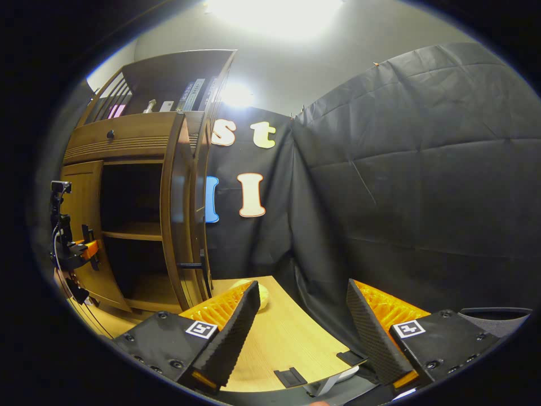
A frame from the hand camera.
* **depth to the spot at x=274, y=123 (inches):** 54
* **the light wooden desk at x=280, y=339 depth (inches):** 17
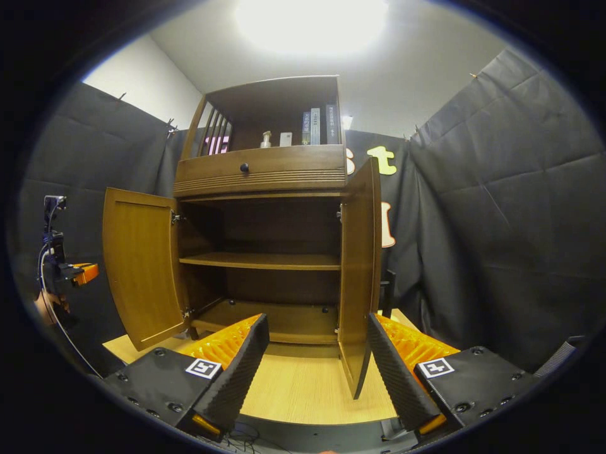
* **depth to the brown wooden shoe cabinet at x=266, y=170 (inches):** 22
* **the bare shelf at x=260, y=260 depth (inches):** 24
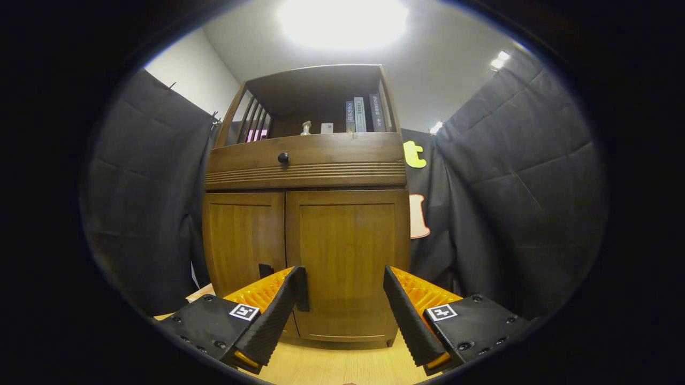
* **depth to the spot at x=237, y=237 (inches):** 14
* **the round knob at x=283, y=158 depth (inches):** 15
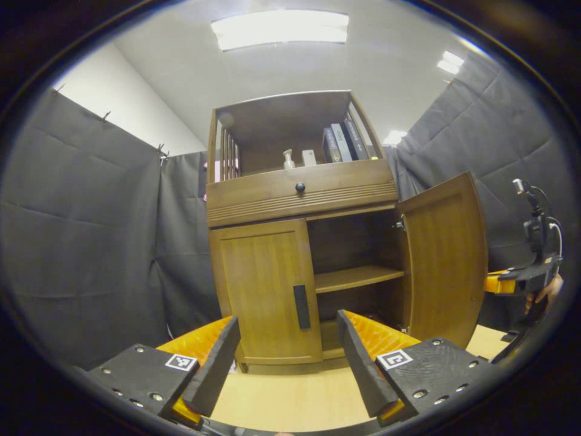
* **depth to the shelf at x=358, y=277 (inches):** 25
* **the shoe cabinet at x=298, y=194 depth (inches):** 24
